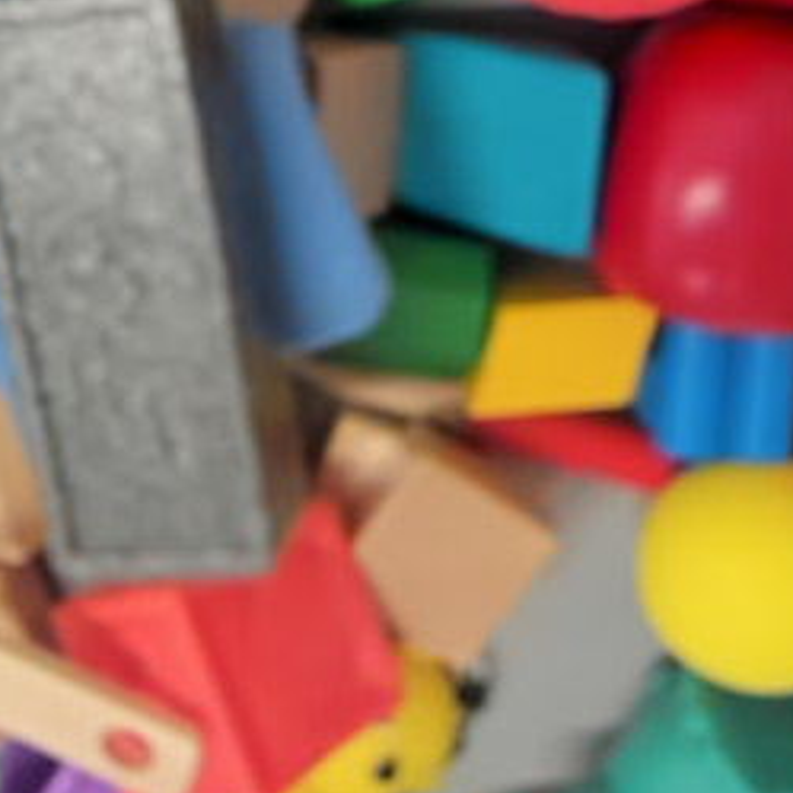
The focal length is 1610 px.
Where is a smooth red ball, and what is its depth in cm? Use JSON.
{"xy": [756, 173], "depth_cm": 36.1}
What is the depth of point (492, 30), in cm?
41.2
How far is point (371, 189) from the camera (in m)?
0.398
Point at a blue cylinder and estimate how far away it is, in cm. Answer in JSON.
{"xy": [304, 189], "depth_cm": 33.9}
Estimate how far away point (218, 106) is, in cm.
31.7
